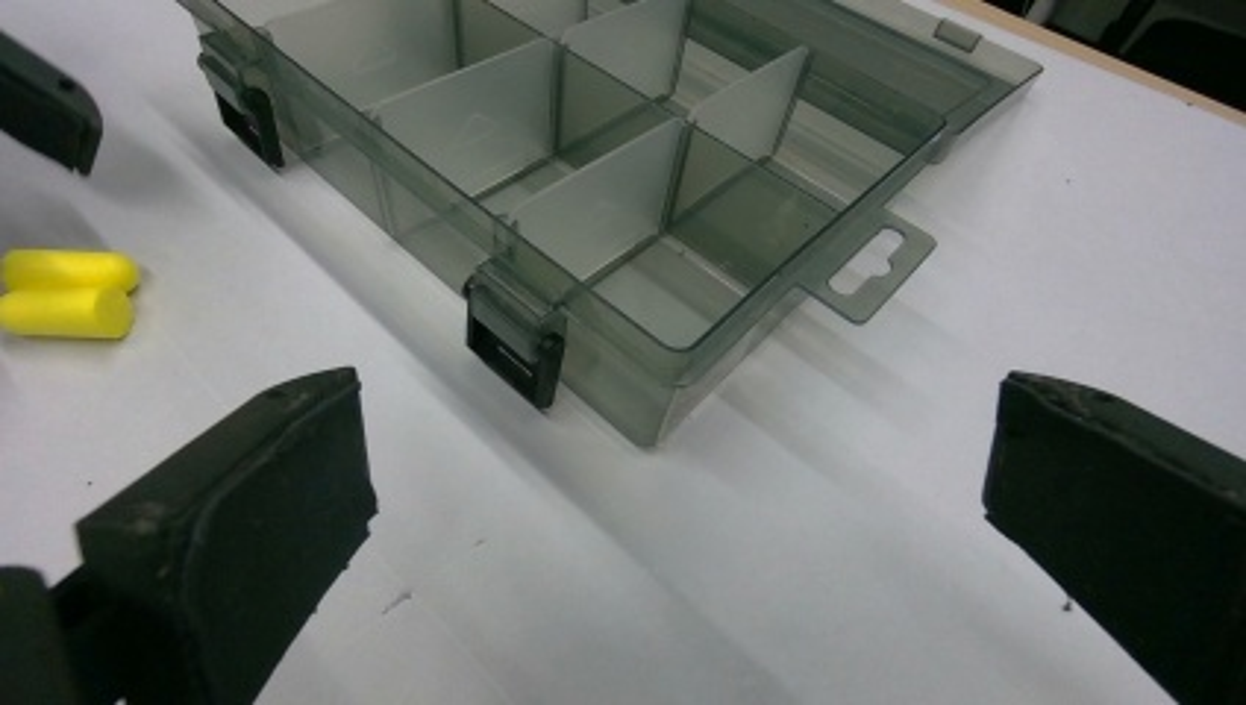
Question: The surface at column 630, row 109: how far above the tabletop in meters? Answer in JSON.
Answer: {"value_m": 0.034}

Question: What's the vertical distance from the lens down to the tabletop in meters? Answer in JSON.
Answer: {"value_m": 0.136}

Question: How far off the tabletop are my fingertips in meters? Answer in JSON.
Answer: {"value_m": 0.044}

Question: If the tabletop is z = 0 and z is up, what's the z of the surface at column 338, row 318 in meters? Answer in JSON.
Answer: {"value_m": 0.000}

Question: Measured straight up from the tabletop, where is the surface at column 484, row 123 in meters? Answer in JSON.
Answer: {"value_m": 0.024}

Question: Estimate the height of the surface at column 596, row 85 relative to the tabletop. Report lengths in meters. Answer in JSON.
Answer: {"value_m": 0.035}

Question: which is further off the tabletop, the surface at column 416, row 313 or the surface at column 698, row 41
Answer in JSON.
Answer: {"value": "surface at column 698, row 41"}

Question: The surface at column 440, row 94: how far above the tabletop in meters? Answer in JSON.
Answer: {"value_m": 0.038}

